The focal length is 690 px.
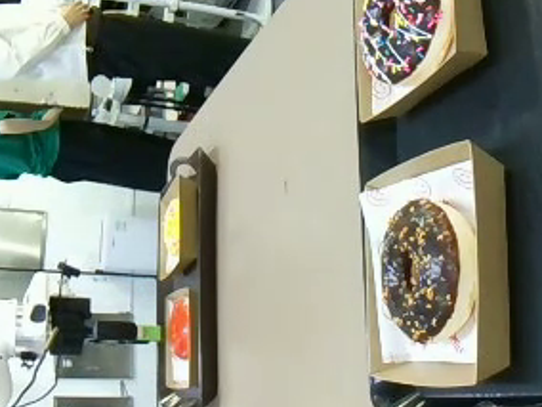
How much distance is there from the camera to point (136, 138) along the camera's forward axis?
10.685 ft

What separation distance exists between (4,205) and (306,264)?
428.7 cm

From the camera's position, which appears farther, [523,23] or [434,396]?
[434,396]

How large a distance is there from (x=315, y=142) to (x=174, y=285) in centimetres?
47.3

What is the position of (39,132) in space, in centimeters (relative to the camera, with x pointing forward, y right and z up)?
(296.4, -103.6, 32.2)

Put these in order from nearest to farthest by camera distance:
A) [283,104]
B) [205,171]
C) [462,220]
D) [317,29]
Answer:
[462,220], [317,29], [283,104], [205,171]

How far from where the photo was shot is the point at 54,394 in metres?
4.508

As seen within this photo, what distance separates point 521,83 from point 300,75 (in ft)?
1.228

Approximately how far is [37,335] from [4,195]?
154.37 inches

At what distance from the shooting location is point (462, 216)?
0.400 m

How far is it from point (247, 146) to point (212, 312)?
242 mm

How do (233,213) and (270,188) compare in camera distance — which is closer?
(270,188)

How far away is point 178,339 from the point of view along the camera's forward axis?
1.028 m

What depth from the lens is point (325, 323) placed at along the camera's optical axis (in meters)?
0.640

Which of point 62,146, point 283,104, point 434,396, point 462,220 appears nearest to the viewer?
point 462,220

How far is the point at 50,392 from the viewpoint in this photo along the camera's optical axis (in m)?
4.500

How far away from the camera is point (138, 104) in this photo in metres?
3.684

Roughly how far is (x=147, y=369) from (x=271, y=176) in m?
4.197

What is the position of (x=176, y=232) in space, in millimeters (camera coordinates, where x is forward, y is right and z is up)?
(1061, -146, -43)

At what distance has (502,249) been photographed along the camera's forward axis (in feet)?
1.298

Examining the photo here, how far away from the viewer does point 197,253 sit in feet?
3.360

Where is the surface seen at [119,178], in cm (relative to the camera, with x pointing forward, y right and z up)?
(325.7, -72.6, 12.3)

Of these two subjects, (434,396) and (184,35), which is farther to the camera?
(184,35)
